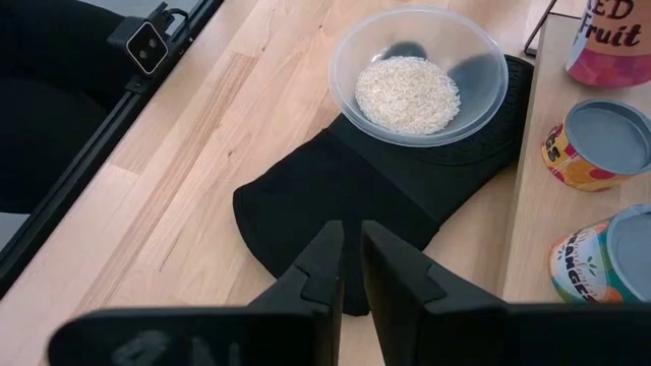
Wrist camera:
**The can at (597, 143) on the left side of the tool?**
no

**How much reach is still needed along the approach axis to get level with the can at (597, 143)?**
141mm ahead.

